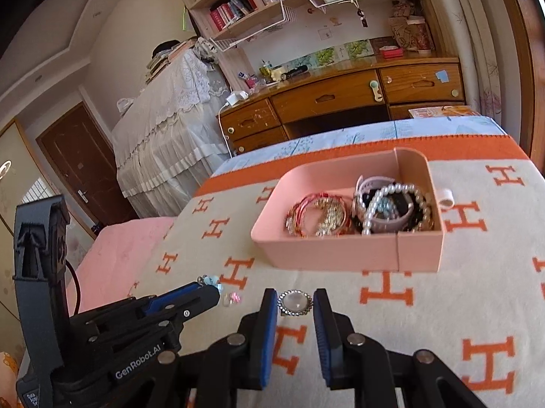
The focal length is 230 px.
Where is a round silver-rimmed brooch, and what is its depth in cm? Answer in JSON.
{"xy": [295, 302], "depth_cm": 12.8}
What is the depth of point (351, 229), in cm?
23.2
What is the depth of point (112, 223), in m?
2.421
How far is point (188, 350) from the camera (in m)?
0.212
